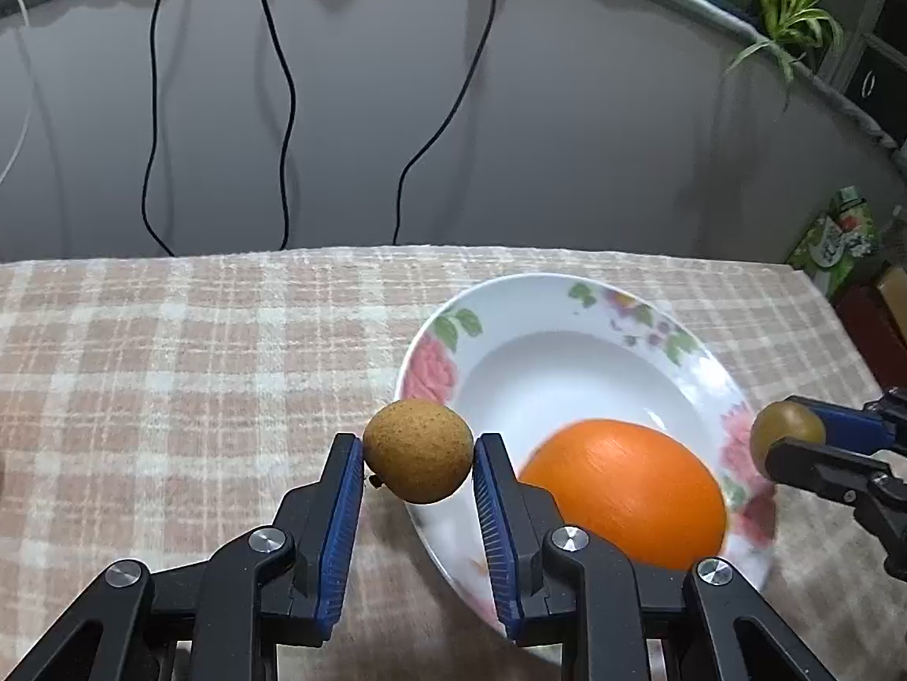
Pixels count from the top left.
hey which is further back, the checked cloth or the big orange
The checked cloth
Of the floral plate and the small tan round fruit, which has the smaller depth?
The small tan round fruit
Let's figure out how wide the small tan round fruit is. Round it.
3cm
